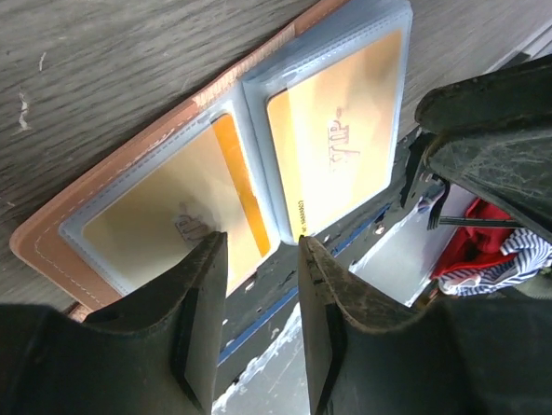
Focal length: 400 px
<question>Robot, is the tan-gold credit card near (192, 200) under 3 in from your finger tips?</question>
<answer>Yes</answer>
